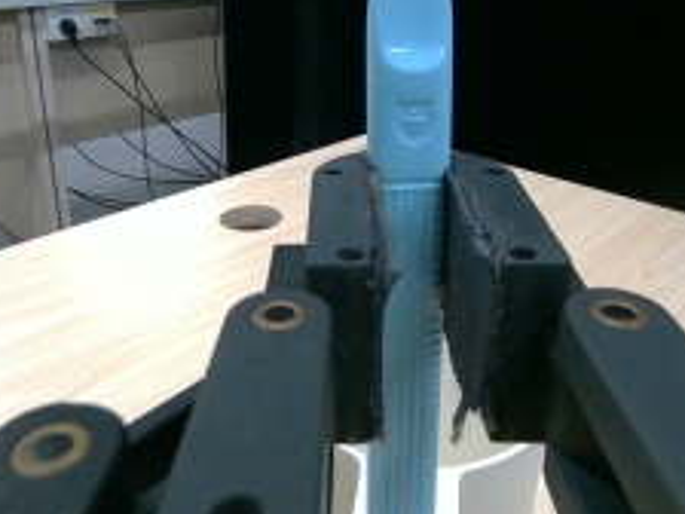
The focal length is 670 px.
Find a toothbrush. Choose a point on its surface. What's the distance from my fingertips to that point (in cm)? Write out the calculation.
Where the fingertips would meet: pixel (411, 206), depth ≈ 11.4 cm
Toothbrush: pixel (411, 13), depth ≈ 9.6 cm
Forward = object depth − fingertip depth = 9.6 − 11.4 = -1.8 cm
Right of the fingertips ≈ -0.1 cm
Down from the fingertips ≈ -2.9 cm
Total distance = √(forward² + right² + down²) = √((-1.8)² + (-0.1)² + (-2.9)²) = 3.4 cm
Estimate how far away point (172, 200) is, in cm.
54.2
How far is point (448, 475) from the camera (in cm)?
15.4
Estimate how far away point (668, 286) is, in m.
0.428
